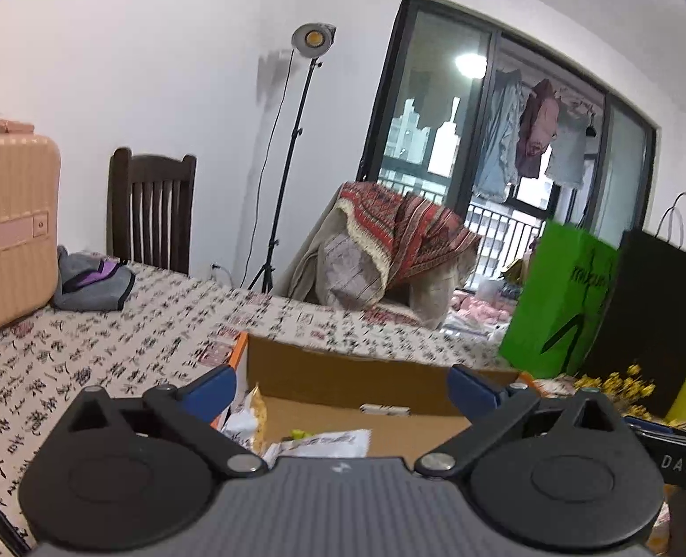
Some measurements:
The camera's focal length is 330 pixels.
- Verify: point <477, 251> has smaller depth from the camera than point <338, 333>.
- no
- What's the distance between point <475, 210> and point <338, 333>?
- roughly 330.2cm
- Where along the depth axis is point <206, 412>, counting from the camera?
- roughly 10.5cm
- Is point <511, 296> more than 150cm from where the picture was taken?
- yes
